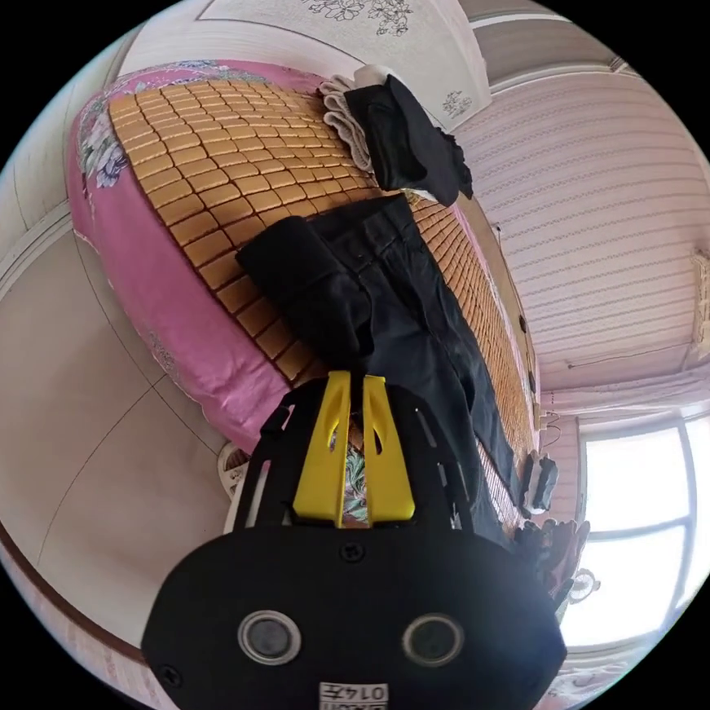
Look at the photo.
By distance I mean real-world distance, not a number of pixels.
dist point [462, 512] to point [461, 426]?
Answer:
The direct distance between point [462, 512] and point [461, 426] works out to 11.8in.
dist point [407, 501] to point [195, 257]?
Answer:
The direct distance between point [407, 501] and point [195, 257] works out to 8.5in.
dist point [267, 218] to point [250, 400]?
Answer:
The direct distance between point [267, 218] and point [250, 400] works out to 7.2in.
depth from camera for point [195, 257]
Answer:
The range from the camera to point [195, 257] is 6.1in.
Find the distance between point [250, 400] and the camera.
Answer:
The z-distance from the camera to point [250, 400] is 7.5in.
